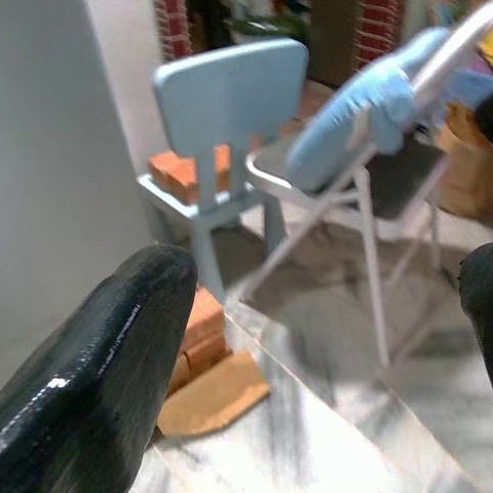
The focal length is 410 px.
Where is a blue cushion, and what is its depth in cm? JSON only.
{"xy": [380, 87], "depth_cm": 61.9}
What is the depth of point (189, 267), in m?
0.094
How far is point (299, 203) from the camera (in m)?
0.863
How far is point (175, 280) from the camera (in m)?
0.085
